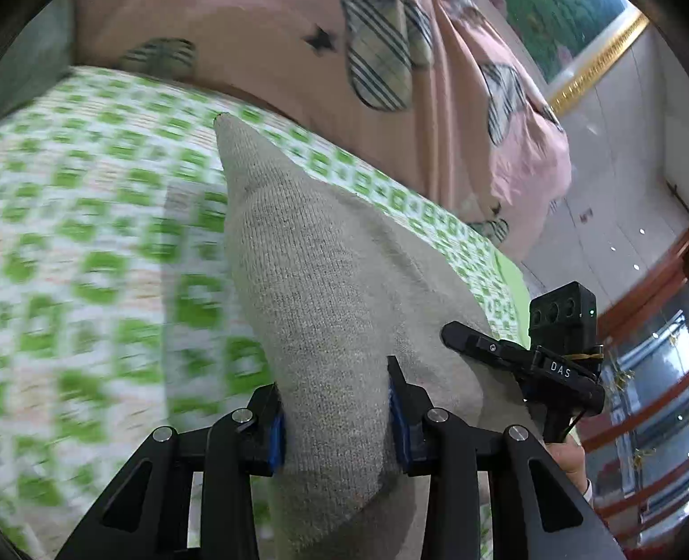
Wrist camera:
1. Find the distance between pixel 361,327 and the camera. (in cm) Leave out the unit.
11.1
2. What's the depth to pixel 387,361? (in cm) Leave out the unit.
11.6
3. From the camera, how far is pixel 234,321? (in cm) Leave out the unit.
18.7
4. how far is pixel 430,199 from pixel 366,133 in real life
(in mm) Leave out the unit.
210
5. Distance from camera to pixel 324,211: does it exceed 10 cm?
yes
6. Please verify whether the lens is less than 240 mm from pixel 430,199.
no
